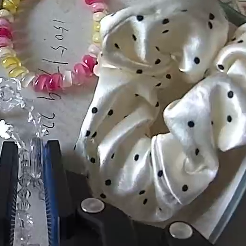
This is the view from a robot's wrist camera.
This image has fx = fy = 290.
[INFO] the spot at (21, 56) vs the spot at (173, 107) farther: the spot at (21, 56)
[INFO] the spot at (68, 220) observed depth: 8 centimetres
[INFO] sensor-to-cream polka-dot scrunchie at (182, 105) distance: 10 centimetres
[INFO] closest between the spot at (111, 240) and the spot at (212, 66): the spot at (111, 240)
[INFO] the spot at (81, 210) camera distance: 8 centimetres
